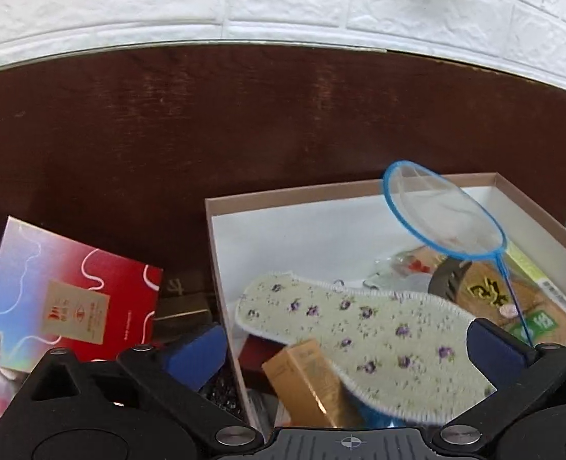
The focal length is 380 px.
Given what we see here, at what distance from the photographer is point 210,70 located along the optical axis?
0.259 meters

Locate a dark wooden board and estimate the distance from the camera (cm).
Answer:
(229, 121), 28.2 cm

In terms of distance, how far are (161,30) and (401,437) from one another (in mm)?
296

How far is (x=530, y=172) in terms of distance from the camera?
0.389m

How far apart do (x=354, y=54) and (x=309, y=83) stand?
0.142 ft

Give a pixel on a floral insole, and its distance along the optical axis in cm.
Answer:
(362, 336), 22.2 cm

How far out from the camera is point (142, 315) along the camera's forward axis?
0.289 m

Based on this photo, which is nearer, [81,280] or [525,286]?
[81,280]

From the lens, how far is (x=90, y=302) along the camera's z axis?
257 mm

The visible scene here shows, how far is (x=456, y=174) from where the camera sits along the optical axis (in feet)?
1.186

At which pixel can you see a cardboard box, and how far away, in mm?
(539, 215), 309 mm

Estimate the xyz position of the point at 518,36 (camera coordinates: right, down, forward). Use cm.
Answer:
(25.8, -22.5, 33.3)

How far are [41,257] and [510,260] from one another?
0.404m

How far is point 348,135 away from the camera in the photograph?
12.31 inches

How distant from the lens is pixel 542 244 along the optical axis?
308 millimetres

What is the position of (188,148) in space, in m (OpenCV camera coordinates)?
(-0.074, -0.062, 0.285)

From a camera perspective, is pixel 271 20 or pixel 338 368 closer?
pixel 338 368

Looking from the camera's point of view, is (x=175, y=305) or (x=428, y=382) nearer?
(x=428, y=382)

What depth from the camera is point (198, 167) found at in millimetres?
295

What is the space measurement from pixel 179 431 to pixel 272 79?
25.8cm

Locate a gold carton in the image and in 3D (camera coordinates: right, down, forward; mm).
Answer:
(311, 384), at (14, 86, 201)
